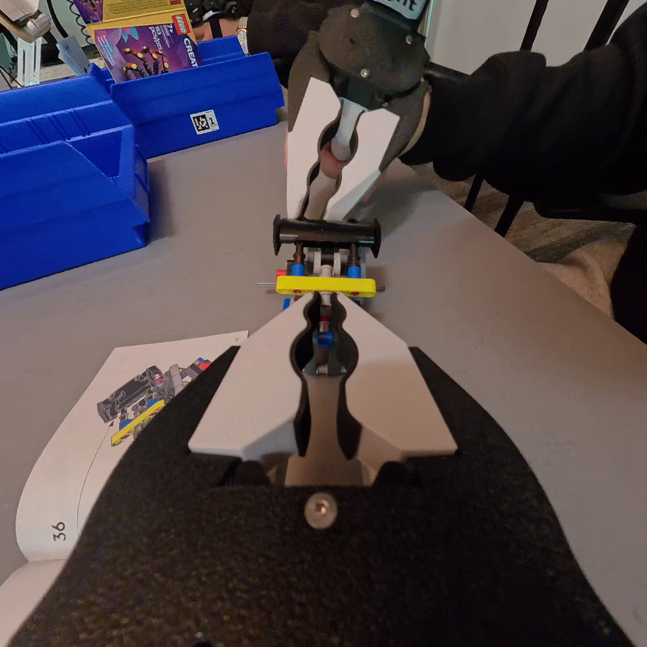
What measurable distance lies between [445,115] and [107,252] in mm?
351

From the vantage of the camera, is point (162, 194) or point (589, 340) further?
point (162, 194)

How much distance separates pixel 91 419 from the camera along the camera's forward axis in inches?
6.41

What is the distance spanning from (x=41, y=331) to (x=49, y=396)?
0.07 metres

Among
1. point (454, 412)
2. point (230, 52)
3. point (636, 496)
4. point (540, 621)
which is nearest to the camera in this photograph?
point (540, 621)

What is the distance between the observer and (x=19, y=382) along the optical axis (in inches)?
7.89

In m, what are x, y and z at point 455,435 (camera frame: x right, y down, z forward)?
(0.033, 0.028, 0.068)

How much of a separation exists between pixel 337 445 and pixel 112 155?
461 mm

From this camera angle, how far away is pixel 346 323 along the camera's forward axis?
10.9 centimetres

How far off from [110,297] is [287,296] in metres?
0.16

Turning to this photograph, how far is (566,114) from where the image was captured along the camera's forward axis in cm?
24.3

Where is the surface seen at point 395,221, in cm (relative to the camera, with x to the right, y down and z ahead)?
(7.3, -10.4, 27.7)

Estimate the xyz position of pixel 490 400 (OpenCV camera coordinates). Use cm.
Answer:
(10.2, 4.7, 16.7)

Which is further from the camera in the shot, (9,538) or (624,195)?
(624,195)

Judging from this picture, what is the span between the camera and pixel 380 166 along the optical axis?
0.18 metres

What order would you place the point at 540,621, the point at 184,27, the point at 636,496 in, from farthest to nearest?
the point at 184,27
the point at 636,496
the point at 540,621

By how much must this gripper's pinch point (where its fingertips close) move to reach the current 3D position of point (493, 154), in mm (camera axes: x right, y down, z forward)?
(167, -152, 114)

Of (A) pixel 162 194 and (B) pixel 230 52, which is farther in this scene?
(B) pixel 230 52

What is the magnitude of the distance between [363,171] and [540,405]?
18.3cm

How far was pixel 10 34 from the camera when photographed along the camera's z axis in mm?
3342

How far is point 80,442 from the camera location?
0.15m

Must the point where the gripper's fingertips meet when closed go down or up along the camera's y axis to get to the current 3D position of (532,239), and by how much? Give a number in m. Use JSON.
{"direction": "up", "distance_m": 0.394}

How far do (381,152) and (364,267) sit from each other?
0.270ft

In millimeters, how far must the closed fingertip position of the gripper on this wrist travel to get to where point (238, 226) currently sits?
192

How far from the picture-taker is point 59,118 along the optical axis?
0.32m

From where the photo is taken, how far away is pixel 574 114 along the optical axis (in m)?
0.24

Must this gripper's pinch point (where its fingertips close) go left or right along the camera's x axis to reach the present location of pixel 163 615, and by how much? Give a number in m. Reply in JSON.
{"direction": "left", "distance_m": 0.023}
